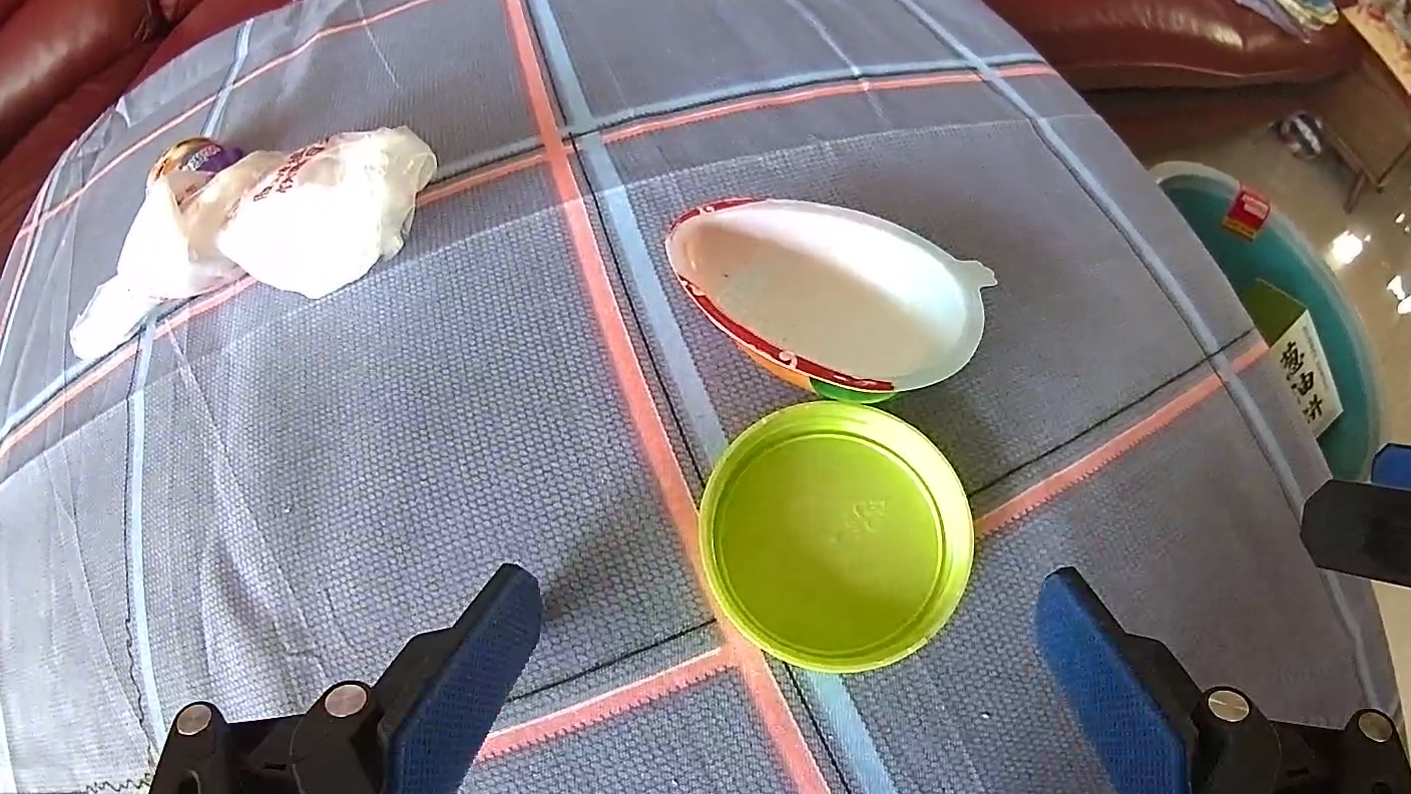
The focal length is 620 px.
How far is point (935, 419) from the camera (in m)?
0.14
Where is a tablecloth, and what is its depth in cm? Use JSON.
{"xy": [402, 456], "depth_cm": 12.3}
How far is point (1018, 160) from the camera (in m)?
0.19
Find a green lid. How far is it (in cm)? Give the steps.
Position in the image: (838, 536)
Edge pixels: (711, 469), (958, 604)
Span in the image = √((958 - 711)² + (604 - 469)²) = 281 px
True span ≈ 5.7 cm
Depth = focal length × true span / span in the image = 620 × 5.7 / 281 = 12.6 cm
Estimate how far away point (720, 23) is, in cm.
21.3
